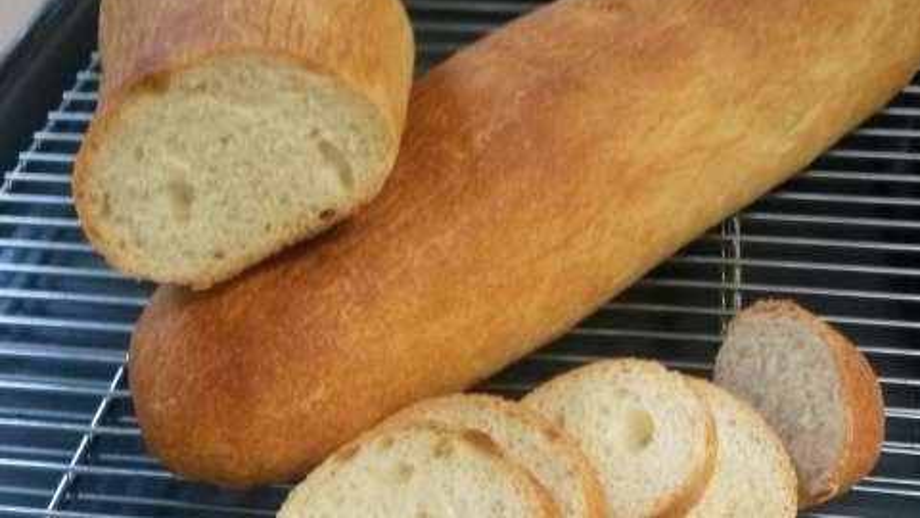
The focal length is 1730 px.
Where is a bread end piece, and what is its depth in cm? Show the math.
Position in the image: (227, 165)
Opposite edges: (77, 208), (388, 119)
Size in pixels = √((388 − 77)² + (208 − 119)²) = 323 px
Physical size ≈ 9.7 cm
Distance from the camera = focal length × physical size / size in pixels = 1730 × 9.7 / 323 = 52.0 cm
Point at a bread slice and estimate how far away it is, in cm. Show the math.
Position in the image: (807, 394)
Opposite edges: (750, 307), (861, 478)
Size in pixels = √((861 − 750)² + (478 − 307)²) = 204 px
Physical size ≈ 6.4 cm
Distance from the camera = focal length × physical size / size in pixels = 1730 × 6.4 / 204 = 54.3 cm
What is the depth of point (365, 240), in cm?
54.4
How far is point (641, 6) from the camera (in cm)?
62.9
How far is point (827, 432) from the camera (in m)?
0.534
